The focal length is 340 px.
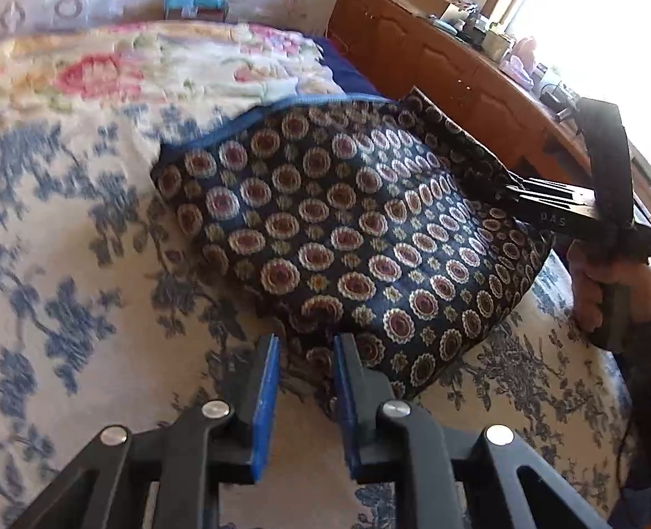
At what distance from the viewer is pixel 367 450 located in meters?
0.069

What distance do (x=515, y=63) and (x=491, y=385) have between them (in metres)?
1.506

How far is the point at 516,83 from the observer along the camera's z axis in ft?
3.653

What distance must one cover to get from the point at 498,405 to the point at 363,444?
6.48 inches

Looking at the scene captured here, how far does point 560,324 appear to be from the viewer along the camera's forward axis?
260 mm

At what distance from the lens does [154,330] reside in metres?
0.143

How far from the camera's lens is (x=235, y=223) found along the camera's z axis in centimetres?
16.2

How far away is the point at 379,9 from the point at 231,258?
1.893m

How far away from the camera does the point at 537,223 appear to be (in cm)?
22.5

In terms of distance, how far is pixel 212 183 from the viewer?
0.532ft

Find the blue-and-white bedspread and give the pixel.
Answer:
(9, 250)

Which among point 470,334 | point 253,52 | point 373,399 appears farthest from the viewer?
point 253,52

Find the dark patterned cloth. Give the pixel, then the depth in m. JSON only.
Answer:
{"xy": [356, 233], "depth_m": 0.177}

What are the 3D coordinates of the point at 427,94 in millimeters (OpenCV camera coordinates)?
(477, -777, 1374)

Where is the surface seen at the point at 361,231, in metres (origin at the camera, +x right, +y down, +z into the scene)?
(0.019, -0.017, 0.179)

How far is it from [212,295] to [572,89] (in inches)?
65.90

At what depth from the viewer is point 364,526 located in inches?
4.78

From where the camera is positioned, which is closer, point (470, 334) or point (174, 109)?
point (470, 334)

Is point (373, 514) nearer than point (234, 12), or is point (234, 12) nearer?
point (373, 514)
